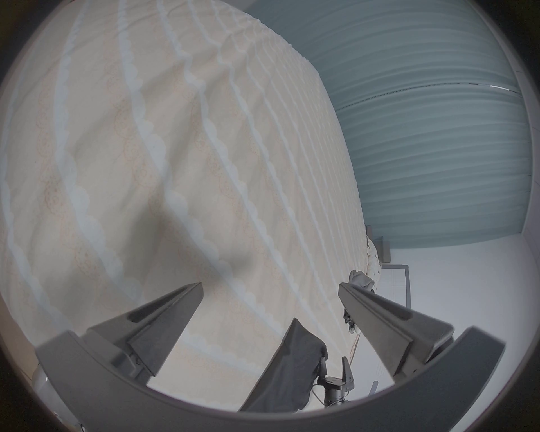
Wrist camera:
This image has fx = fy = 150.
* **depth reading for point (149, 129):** 0.097 m.
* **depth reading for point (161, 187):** 0.109 m.
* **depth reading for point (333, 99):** 1.042 m.
